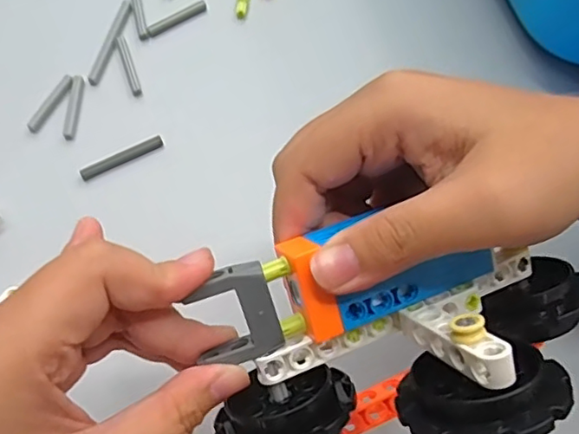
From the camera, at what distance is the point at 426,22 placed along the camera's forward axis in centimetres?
37.2

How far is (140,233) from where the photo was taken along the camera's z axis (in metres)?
0.322

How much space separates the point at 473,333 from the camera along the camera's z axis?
0.536 feet

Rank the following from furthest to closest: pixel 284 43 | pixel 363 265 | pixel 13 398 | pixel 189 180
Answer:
pixel 284 43 > pixel 189 180 > pixel 363 265 > pixel 13 398

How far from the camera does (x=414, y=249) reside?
0.561ft

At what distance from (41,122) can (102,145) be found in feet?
0.129

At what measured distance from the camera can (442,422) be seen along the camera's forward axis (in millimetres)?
159

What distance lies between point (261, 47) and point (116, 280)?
244 mm

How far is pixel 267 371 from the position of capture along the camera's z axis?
189 mm

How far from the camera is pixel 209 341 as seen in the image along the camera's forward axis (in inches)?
7.49

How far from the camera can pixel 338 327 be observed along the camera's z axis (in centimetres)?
18.8

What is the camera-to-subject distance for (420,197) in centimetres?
17.3

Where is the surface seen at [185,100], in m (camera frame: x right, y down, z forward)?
(-0.062, -0.068, 0.353)

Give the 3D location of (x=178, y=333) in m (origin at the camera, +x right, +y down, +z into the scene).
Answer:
(-0.036, 0.037, 0.185)

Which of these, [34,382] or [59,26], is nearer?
[34,382]

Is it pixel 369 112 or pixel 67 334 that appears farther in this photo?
pixel 369 112

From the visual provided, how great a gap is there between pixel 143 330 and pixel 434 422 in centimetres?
9.2

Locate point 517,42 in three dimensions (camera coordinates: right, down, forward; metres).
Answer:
(0.137, -0.104, 0.367)

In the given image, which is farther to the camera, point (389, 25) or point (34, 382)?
point (389, 25)

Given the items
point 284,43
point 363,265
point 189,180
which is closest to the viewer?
point 363,265

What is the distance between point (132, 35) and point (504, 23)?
225 mm

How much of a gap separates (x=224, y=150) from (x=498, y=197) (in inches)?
8.07

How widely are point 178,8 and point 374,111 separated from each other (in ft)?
0.764
